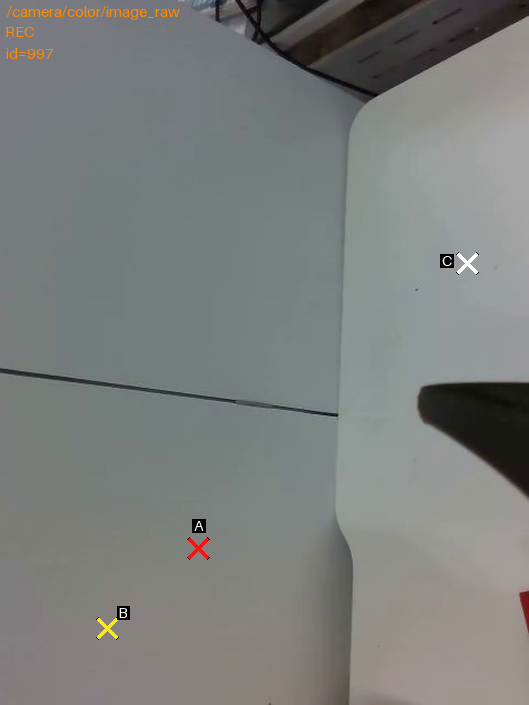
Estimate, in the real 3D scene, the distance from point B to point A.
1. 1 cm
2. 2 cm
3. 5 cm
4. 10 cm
4. 10 cm
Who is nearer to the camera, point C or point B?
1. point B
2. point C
1. point B
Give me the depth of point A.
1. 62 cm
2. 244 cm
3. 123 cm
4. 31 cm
1. 62 cm
